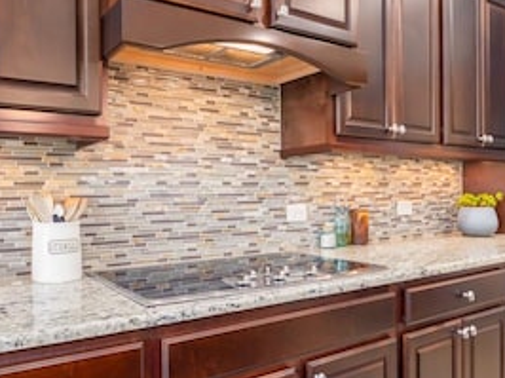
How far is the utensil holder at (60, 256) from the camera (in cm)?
143.0
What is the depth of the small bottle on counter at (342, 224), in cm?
231.6
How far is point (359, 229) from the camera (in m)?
2.352
